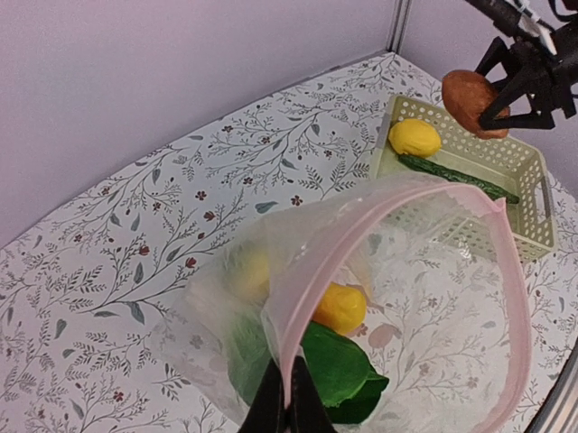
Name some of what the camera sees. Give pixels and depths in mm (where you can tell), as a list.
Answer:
- zip-top bag (424, 298): 358 mm
- zipper (312, 271)

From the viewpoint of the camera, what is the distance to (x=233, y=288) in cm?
35.6

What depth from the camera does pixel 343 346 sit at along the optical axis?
20.7cm

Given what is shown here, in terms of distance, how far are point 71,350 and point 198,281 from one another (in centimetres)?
21.0

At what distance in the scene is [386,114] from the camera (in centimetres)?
42.6

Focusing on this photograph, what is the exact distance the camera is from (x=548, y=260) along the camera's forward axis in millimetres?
383

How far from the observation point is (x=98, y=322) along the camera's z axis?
0.341 m

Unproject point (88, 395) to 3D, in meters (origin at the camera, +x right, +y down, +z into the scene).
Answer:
(-0.251, 0.232, 0.287)

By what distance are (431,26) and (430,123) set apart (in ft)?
1.161

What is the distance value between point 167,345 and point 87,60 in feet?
1.282

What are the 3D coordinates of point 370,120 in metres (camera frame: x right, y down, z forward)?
(0.157, -0.171, 0.539)

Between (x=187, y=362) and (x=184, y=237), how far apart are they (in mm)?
169

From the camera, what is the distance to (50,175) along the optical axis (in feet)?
1.299

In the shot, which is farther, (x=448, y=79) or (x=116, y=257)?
(x=116, y=257)

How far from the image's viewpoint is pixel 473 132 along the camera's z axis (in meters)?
0.264

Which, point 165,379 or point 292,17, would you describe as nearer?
point 165,379

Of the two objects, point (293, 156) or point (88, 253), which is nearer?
point (88, 253)

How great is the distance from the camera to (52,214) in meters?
0.429
